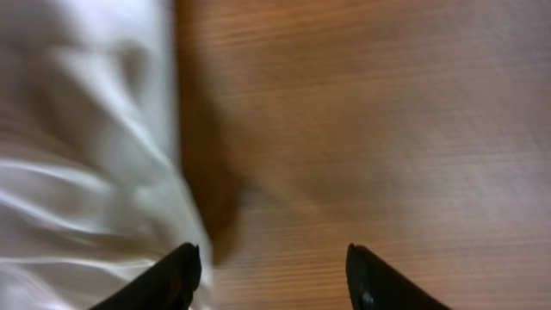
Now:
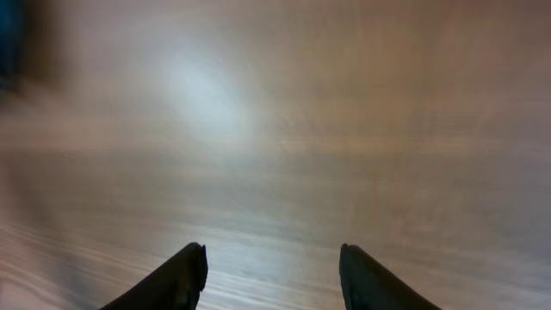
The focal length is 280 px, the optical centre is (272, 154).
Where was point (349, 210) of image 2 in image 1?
[321, 146]
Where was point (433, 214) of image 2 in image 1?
[444, 126]
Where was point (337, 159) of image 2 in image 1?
[292, 64]
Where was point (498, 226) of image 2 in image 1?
[530, 122]
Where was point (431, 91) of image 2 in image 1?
out of view
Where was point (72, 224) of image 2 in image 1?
out of view
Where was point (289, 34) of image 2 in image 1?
out of view
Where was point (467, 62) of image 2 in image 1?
out of view
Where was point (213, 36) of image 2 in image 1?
out of view
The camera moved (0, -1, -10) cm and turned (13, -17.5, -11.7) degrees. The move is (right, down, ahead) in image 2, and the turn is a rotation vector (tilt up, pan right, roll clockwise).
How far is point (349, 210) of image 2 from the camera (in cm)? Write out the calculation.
Same point in image 1: (321, 146)
Lens distortion: small
Corrected for the turn = (321, 146) rotated by (-13, 17.5, 11.7) degrees = (413, 234)
Disparity in x = 413 - 349 = 64 px
Pixels from centre = 413 - 272 = 141 px
Depth = (focal length * move right - pixels from centre * move ahead) / disparity = (280 * 0 - 141 * (-10)) / 64 = (0 - (-1410)) / 64 = 1410 / 64 = 22.0 cm
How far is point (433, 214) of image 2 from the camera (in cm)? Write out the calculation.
Same point in image 1: (444, 126)
Lens distortion: small
Corrected for the turn = (444, 126) rotated by (-13, 17.5, 11.7) degrees = (596, 249)
Disparity in x = 596 - 433 = 163 px
Pixels from centre = 596 - 272 = 324 px
Depth = (focal length * move right - pixels from centre * move ahead) / disparity = (280 * 0 - 324 * (-10)) / 163 = (0 - (-3240)) / 163 = 3240 / 163 = 19.9 cm
